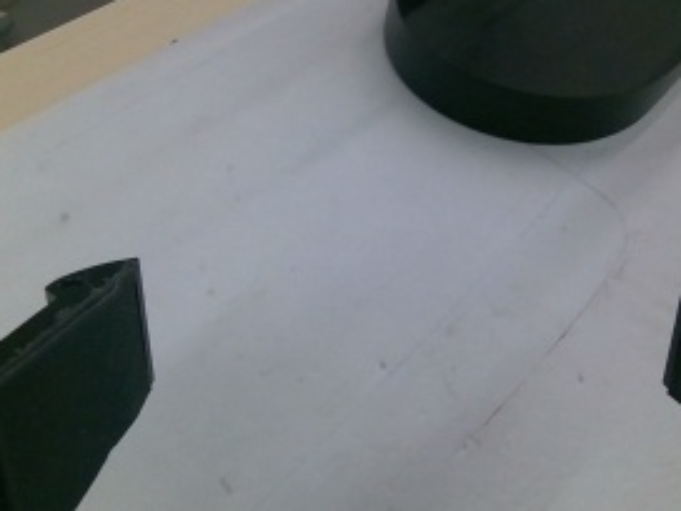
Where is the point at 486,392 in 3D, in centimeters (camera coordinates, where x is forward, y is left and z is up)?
(19.0, -5.2, -4.8)

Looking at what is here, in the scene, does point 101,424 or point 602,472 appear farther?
point 602,472

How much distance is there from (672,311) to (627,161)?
0.257 feet

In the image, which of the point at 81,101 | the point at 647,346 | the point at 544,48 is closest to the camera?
the point at 647,346

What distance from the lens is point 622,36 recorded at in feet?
0.982

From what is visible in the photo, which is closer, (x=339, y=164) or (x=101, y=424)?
(x=101, y=424)

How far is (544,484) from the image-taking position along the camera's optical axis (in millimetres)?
174

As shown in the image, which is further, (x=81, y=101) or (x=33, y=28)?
(x=33, y=28)

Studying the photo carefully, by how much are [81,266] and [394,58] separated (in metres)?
0.177

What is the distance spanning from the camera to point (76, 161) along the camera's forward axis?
246 mm

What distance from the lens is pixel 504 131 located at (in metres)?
0.251

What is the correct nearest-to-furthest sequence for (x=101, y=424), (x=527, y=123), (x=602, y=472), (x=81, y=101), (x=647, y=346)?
(x=101, y=424)
(x=602, y=472)
(x=647, y=346)
(x=527, y=123)
(x=81, y=101)

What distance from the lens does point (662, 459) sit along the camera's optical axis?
178 mm

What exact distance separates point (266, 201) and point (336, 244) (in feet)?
0.122

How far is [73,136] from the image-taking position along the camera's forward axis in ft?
0.833

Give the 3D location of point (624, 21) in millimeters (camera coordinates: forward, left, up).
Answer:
(307, -164, 135)

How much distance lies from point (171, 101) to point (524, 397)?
20.8 cm

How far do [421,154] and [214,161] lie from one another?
95mm

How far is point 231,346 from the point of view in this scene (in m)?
0.198

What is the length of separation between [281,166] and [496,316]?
0.114m

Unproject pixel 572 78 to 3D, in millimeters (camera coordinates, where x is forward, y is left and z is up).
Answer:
(279, -121, 92)

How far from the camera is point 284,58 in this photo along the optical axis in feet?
0.938

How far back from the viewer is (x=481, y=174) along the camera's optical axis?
0.244 m
